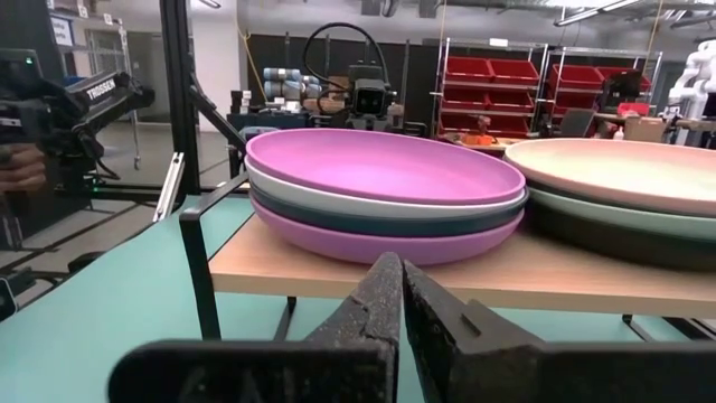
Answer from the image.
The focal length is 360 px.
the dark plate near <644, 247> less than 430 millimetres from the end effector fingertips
Yes
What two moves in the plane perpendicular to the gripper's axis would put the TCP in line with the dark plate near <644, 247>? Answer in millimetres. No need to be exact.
You'd move 156 millimetres right and 42 millimetres down.
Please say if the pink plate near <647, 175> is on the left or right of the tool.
Right, no doubt.
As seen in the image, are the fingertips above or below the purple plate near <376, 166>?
The fingertips appear below the purple plate near <376, 166> in the image.
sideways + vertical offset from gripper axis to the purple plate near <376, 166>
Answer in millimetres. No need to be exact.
Move 4 millimetres right and 26 millimetres down.
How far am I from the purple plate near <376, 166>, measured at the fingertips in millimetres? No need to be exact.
roughly 215 millimetres
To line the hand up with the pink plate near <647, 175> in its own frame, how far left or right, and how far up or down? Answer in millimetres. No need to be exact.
Go 239 millimetres right and 31 millimetres down.
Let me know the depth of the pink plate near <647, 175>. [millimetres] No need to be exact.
Close to 311 millimetres.
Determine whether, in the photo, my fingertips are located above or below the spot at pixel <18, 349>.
In the photo, the fingertips are above the spot at pixel <18, 349>.
